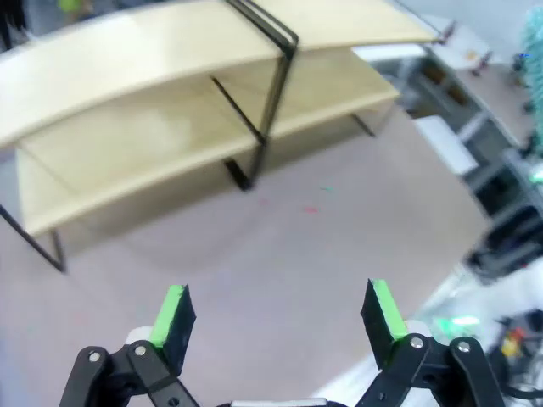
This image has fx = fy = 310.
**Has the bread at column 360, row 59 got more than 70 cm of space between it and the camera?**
not in view

**Give an estimate of the distance between the shelves at column 170, row 127 and the spot at column 282, row 307.**
37.5 cm

**Depth of the spot at column 110, row 150 from the viewer?**
44.3 cm

**How far do you reckon the spot at column 295, row 336 is from the spot at column 226, row 75?**
52.6 cm

